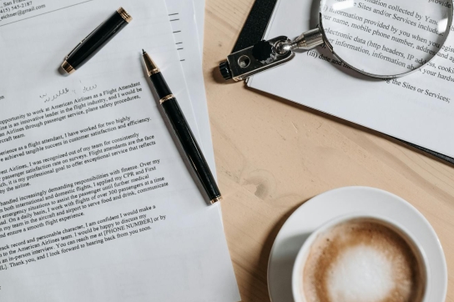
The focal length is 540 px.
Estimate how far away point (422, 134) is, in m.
0.407
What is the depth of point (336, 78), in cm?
40.9
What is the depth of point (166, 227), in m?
0.414
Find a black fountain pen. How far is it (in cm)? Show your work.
Position in the image: (182, 130)
Edges: (143, 50), (217, 200)
Apparent size = √((217 - 143)² + (200 - 50)²) = 167 px
True size ≈ 12.5 cm
Distance = focal length · true size / apparent size = 540 · 12.5 / 167 = 40.4 cm
